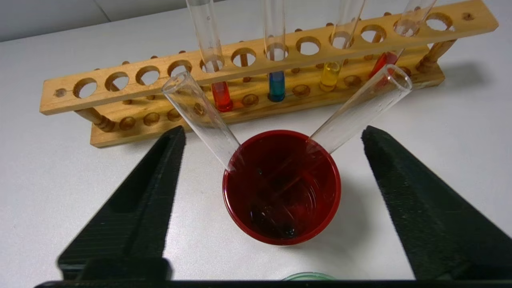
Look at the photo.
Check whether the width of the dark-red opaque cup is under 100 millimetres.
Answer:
Yes
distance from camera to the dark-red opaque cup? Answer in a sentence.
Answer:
The distance between the lens and the dark-red opaque cup is 251 millimetres.
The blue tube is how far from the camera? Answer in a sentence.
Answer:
The blue tube appears at a camera distance of 291 millimetres.
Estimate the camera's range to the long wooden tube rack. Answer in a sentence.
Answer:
Seen from the camera, the long wooden tube rack lies at a depth of 311 millimetres.
